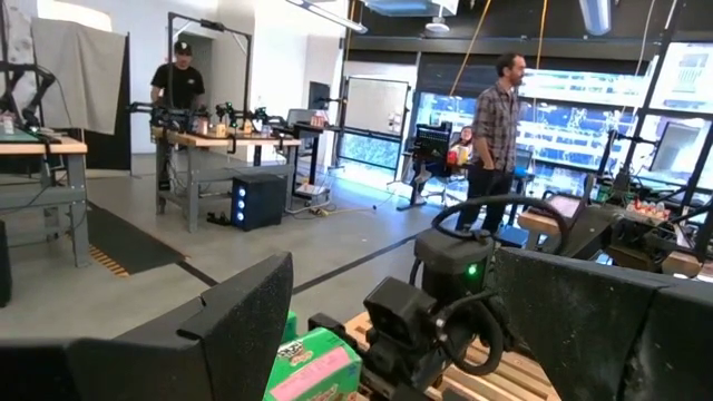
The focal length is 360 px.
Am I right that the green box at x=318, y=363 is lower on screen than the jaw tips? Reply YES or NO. YES
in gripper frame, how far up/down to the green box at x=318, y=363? 10.5 centimeters down
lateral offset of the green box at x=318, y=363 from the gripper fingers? 3.5 centimeters left
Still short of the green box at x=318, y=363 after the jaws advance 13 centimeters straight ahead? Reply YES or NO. NO
